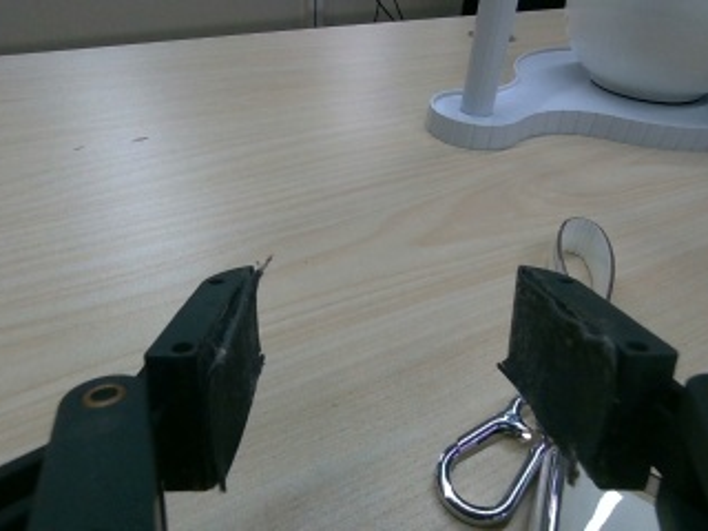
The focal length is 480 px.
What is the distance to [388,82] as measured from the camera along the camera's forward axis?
15.28 inches

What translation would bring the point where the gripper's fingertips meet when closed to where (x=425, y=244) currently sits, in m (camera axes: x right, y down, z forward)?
(0.024, -0.017, 0.104)

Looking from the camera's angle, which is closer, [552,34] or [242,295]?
[242,295]

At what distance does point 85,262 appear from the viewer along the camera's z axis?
0.624 feet

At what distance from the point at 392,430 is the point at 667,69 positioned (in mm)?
283

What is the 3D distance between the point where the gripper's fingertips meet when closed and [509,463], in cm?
6.5

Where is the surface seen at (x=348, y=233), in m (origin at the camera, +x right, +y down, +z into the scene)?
(-0.003, -0.015, 0.220)

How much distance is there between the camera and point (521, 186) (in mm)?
267

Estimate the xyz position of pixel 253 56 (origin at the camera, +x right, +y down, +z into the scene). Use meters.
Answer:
(-0.088, -0.183, 0.418)

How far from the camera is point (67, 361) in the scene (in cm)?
15.1

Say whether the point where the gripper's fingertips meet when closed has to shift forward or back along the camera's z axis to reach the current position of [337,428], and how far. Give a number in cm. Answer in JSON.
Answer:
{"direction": "forward", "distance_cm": 2.7}

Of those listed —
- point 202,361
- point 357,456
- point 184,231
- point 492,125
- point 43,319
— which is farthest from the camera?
point 492,125

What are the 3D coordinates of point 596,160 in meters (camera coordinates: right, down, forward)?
(0.151, -0.065, 0.300)

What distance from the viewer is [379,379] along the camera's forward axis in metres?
0.156

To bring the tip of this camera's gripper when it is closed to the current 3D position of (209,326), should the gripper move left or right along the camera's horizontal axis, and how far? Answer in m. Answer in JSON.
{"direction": "left", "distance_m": 0.031}

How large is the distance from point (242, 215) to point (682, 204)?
23.6 cm

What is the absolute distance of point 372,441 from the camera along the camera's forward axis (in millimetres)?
138

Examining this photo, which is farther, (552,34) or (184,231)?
(552,34)

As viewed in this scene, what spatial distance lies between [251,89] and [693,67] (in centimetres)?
28.5

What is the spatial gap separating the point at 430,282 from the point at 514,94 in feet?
0.649

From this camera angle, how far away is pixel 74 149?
0.865 feet

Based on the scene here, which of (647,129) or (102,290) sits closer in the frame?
(102,290)

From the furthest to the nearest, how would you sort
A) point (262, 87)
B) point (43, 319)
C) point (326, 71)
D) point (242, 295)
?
point (326, 71)
point (262, 87)
point (43, 319)
point (242, 295)

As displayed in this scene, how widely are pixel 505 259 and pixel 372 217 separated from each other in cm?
6.4

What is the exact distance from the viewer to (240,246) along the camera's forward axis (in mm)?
206

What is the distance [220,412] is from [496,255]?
16.7cm

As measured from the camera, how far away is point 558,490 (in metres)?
0.128
